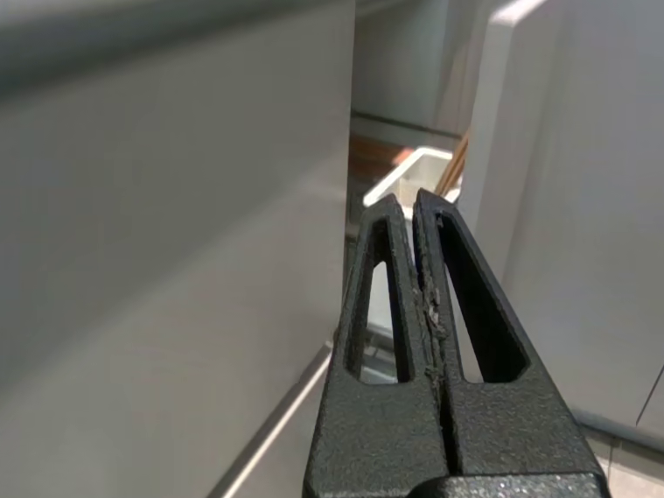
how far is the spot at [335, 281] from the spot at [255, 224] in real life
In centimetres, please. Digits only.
19.0
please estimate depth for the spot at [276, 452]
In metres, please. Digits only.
0.517
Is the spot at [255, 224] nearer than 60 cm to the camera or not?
Yep
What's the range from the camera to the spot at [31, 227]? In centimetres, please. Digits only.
22.2
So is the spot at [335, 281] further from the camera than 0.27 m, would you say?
Yep
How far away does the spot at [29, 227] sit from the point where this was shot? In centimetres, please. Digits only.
22.1
